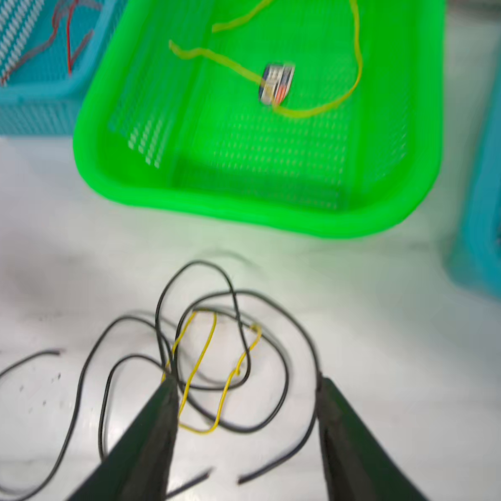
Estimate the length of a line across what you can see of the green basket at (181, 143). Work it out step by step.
Real size ≈ 25.9 cm
Edges: (78, 118), (441, 118)
Size in pixels = 441 - 78 = 363 px
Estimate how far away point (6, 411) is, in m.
0.265
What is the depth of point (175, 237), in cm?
29.0
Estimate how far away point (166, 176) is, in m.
0.297
